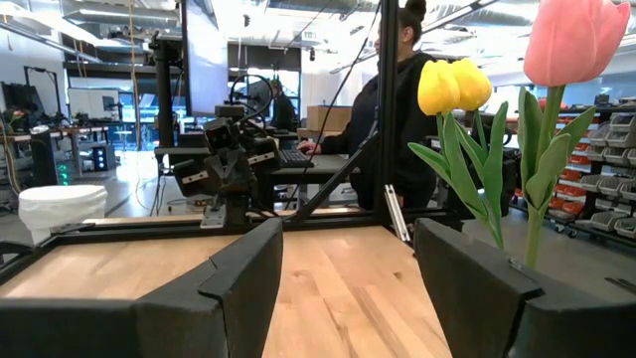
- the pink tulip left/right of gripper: Right.
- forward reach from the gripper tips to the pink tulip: 7.5cm.
